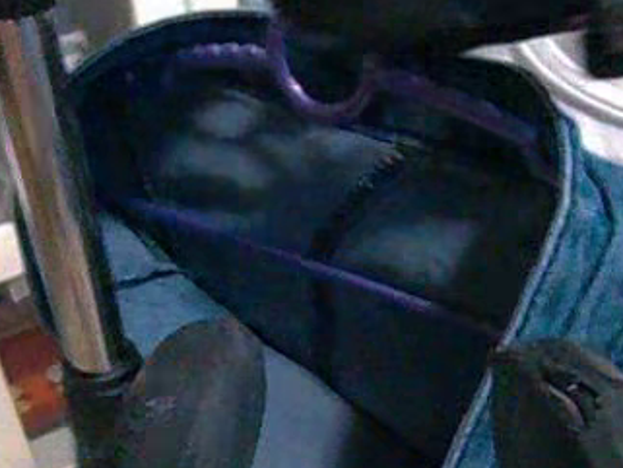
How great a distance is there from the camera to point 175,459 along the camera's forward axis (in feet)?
0.223

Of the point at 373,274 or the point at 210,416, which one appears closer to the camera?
the point at 210,416

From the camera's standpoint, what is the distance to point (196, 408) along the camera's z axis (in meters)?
0.076

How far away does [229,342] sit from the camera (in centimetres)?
9.1

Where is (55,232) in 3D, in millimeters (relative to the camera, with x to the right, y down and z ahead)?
(-78, 0, 240)

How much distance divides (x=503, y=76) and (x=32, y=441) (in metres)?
0.933

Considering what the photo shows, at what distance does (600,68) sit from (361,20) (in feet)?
0.210

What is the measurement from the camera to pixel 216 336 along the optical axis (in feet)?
0.303

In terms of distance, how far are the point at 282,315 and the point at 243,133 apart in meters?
0.072

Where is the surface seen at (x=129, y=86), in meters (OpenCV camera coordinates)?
(-0.074, -0.059, 0.327)

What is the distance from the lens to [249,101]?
1.007 feet

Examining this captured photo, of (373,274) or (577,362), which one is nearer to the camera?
(577,362)

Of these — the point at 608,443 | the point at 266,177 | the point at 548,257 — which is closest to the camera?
the point at 608,443

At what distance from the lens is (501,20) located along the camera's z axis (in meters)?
0.204

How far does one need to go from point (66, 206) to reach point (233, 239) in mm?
87

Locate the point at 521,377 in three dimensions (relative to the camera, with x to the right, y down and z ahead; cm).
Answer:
(2.4, 1.6, 8.9)

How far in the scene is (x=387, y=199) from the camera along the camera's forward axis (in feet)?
0.909

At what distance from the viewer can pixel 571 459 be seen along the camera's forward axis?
0.236 feet

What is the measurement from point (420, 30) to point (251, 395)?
5.97 inches

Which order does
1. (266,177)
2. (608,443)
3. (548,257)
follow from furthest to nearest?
1. (266,177)
2. (548,257)
3. (608,443)

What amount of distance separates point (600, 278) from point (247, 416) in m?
0.150

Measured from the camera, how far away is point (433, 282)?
262mm

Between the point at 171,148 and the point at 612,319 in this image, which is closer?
the point at 612,319
